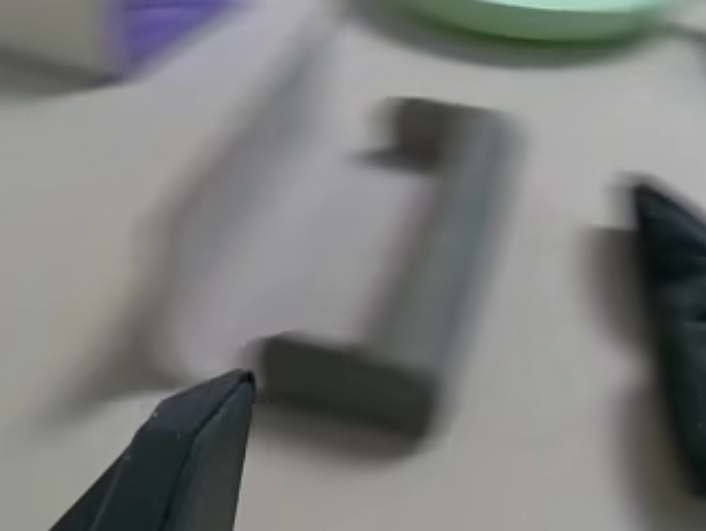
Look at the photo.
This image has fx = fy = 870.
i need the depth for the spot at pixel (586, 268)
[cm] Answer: approx. 31.2 cm
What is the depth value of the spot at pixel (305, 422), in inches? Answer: approx. 9.8 in
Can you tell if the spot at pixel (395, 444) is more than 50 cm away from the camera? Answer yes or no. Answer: no
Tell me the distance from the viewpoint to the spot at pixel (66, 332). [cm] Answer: approx. 27.5 cm
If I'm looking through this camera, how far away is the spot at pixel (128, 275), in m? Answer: approx. 0.298 m
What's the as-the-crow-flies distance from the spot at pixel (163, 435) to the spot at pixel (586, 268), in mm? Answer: approx. 236 mm
